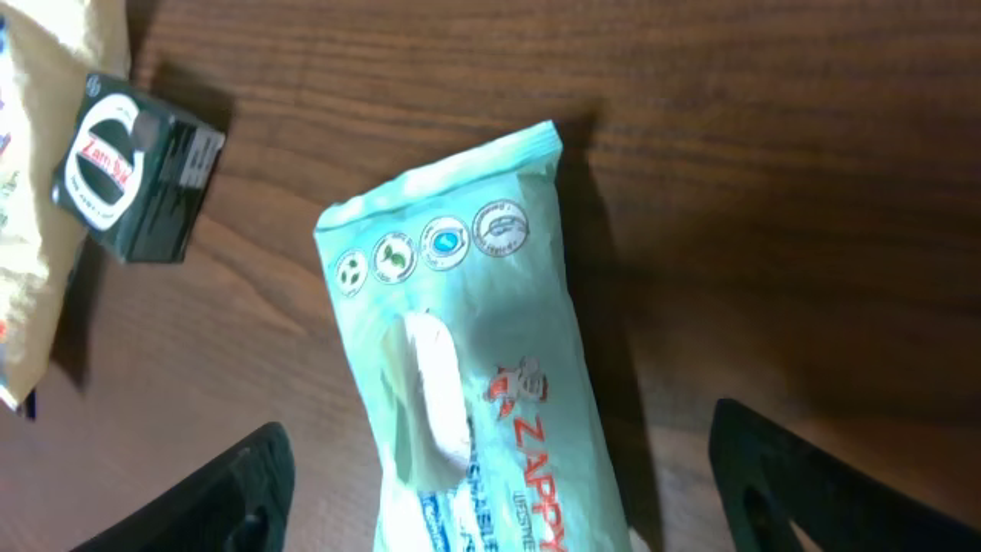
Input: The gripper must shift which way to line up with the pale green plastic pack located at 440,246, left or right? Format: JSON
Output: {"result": "left"}
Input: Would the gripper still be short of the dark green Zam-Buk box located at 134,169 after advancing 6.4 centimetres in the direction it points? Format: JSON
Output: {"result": true}
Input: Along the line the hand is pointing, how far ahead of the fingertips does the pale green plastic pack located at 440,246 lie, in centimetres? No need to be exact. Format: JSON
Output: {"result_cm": 4}
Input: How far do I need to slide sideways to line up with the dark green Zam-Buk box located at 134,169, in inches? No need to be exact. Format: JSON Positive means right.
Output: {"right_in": -5}
